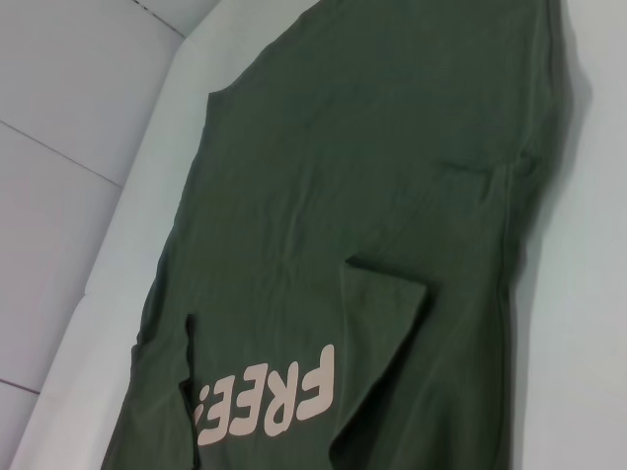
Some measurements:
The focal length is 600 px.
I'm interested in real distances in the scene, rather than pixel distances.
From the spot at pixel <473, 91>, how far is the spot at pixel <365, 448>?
241 mm.

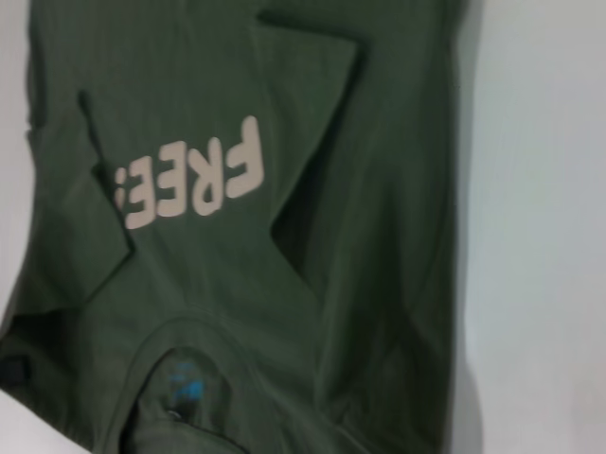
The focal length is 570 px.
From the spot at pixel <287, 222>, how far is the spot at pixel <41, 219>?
321 mm.

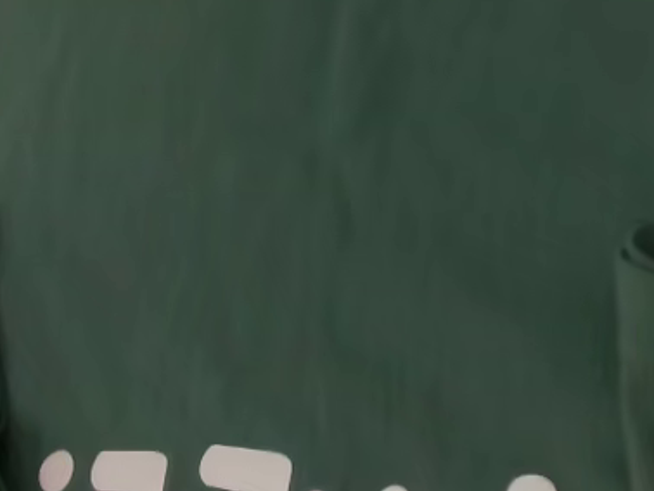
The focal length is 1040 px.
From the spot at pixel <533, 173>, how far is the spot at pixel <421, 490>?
83 mm.

